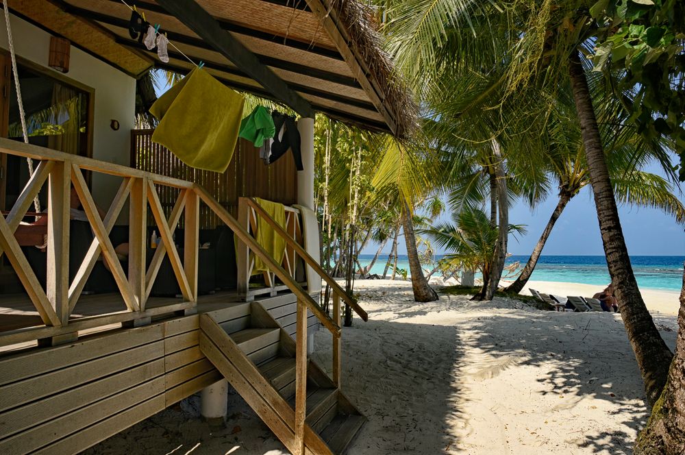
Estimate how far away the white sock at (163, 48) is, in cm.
427.7
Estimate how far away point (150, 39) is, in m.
4.102
